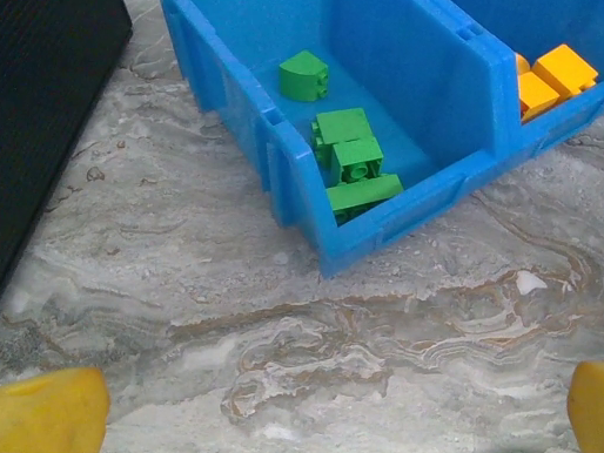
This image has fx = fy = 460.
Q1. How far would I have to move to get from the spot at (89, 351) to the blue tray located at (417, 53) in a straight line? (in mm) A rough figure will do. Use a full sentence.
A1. The estimated distance from the blue tray located at (417, 53) to the spot at (89, 351) is 307 mm.

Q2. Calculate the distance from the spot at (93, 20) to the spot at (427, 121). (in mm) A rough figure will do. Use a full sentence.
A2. Between the spot at (93, 20) and the spot at (427, 121), the distance is 281 mm.

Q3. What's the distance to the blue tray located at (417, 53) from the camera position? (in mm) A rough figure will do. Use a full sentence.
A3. From where the picture was taken, the blue tray located at (417, 53) is about 336 mm away.

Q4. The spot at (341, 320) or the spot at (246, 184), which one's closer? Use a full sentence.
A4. In the comparison between the spot at (246, 184) and the spot at (341, 320), the closer to the camera is the spot at (341, 320).

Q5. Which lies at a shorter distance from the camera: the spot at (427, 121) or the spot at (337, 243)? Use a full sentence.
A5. Depth-wise, of the spot at (427, 121) and the spot at (337, 243), the nearer is the spot at (337, 243).

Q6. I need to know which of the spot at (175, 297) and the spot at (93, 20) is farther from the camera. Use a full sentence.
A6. Between the spot at (175, 297) and the spot at (93, 20), the one lying at greater depth is the spot at (93, 20).

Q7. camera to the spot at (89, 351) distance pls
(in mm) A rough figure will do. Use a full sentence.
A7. The spot at (89, 351) appears at a camera distance of 304 mm.

